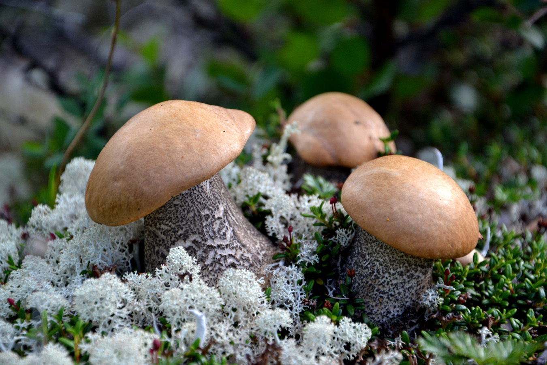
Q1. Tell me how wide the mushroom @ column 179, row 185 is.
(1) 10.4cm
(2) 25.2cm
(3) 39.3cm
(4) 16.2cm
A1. 1

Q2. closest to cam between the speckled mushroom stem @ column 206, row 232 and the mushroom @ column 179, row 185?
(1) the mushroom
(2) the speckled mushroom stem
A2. 1

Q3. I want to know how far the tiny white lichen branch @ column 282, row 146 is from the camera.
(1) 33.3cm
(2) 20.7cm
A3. 1

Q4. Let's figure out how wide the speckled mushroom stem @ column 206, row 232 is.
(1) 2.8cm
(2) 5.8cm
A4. 2

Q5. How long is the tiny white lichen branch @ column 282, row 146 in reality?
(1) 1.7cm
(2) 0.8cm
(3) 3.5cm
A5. 3

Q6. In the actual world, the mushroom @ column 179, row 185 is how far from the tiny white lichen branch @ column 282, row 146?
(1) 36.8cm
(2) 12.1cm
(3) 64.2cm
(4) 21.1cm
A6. 2

